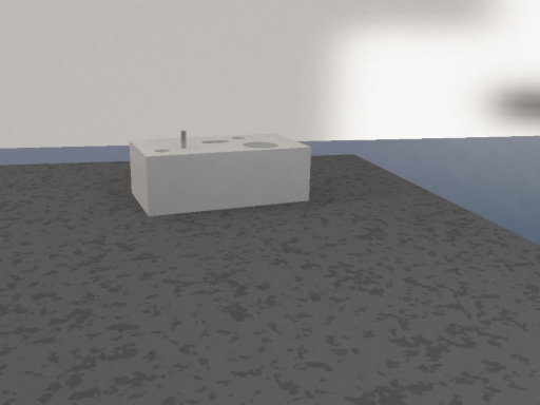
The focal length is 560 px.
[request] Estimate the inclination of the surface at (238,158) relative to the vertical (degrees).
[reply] 0 degrees
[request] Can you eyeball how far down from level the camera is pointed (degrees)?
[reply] 16 degrees
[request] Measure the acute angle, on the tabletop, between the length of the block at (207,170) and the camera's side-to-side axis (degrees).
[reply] 23 degrees
